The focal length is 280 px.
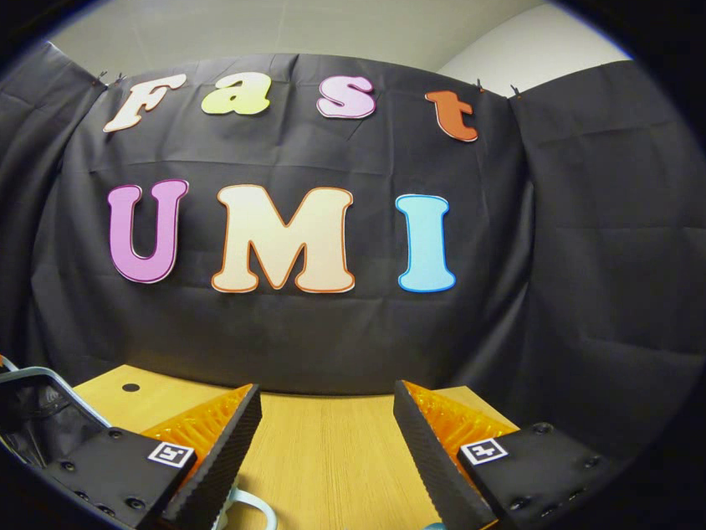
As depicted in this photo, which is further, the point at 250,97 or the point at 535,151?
the point at 535,151

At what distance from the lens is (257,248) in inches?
25.00

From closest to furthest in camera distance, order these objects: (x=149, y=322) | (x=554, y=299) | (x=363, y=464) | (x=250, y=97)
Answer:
1. (x=363, y=464)
2. (x=149, y=322)
3. (x=250, y=97)
4. (x=554, y=299)

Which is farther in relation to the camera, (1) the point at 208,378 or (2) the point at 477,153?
(2) the point at 477,153

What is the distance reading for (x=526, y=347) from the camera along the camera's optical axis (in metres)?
0.834

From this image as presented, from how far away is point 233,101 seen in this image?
0.641 metres

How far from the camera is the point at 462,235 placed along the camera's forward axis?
770 millimetres

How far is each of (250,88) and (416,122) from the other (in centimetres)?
56.7

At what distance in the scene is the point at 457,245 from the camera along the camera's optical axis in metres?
0.762

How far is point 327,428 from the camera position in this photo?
1.666ft

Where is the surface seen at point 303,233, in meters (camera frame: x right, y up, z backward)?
(-0.125, 0.092, -0.668)

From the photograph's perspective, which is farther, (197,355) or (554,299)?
(554,299)

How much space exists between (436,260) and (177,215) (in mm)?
714

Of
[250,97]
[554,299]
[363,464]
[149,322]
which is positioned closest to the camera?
[363,464]

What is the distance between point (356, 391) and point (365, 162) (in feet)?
2.422

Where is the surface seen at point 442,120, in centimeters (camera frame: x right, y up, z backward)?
(33.6, 58.6, -79.9)

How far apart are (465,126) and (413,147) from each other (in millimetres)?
288

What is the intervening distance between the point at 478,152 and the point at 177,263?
3.402 ft

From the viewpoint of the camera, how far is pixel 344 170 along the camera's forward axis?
0.716m

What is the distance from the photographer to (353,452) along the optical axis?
42.5cm

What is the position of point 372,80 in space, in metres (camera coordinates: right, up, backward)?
(0.091, 0.755, -0.757)

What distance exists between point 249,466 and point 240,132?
92.1 centimetres

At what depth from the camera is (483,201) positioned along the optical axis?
799 millimetres
